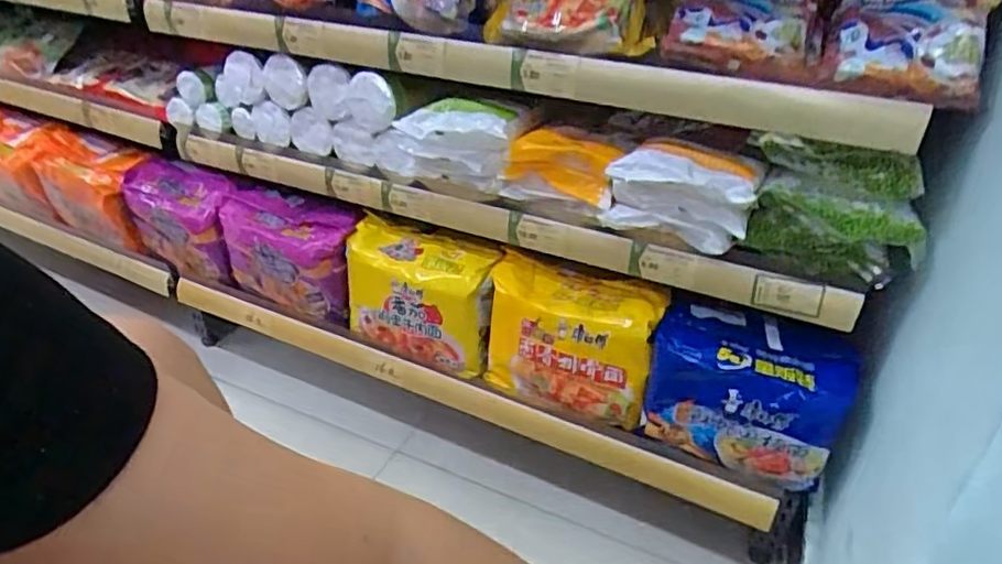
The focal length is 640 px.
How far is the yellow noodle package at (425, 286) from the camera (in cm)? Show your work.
Edges: (347, 277), (491, 314)
Actual size: about 19.3 cm
Apparent size = sqrt((491 - 347)^2 + (314 - 277)^2) = 149 px
Distance from the camera = focal length * actual size / apparent size = 640 * 19.3 / 149 = 82.9 cm
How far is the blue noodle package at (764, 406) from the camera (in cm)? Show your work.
Edges: (651, 347), (846, 416)
Actual size: about 22.4 cm
Apparent size = sqrt((846 - 651)^2 + (416 - 347)^2) = 207 px
Distance from the camera = focal length * actual size / apparent size = 640 * 22.4 / 207 = 69.3 cm
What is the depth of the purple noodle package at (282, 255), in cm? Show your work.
Edges: (231, 194), (346, 324)
Actual size: about 24.1 cm
Apparent size = sqrt((346 - 231)^2 + (324 - 194)^2) = 174 px
Distance from the camera = focal length * actual size / apparent size = 640 * 24.1 / 174 = 88.6 cm
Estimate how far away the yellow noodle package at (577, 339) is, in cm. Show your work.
Edges: (489, 322), (650, 364)
Actual size: about 19.8 cm
Apparent size = sqrt((650 - 489)^2 + (364 - 322)^2) = 166 px
Distance from the camera = focal length * actual size / apparent size = 640 * 19.8 / 166 = 76.3 cm
